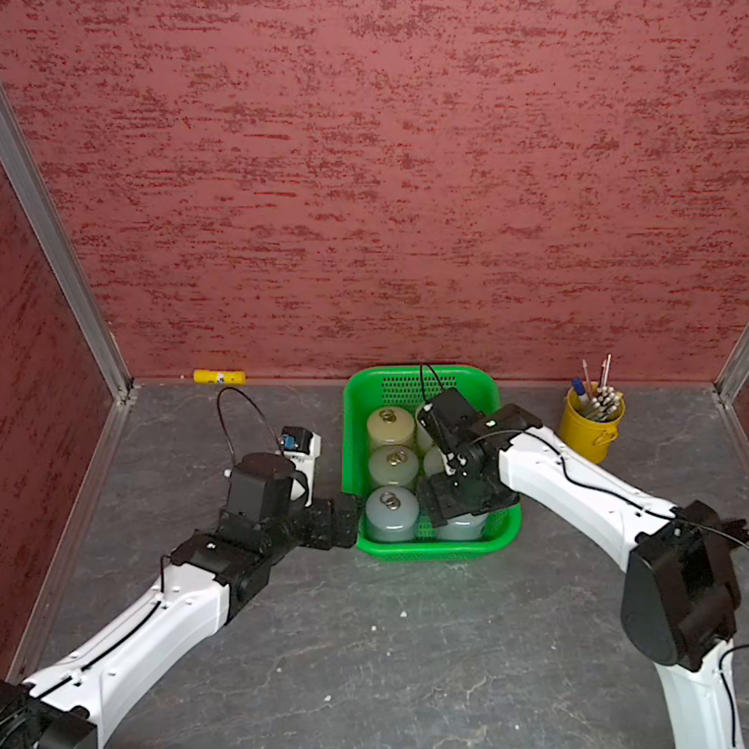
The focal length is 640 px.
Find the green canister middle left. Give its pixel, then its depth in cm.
(392, 465), 99.7 cm
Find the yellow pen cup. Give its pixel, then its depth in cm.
(594, 437), 105.1 cm
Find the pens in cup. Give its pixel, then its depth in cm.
(601, 402), 97.6 cm
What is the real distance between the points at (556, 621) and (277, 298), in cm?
70.6
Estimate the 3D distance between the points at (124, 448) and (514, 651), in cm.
75.7
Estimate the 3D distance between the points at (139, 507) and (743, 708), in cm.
95.2
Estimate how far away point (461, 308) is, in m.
1.133
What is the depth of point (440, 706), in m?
0.855
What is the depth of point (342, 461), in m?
0.990
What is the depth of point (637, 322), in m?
1.160
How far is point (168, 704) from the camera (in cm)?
85.5
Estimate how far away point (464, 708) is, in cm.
85.4
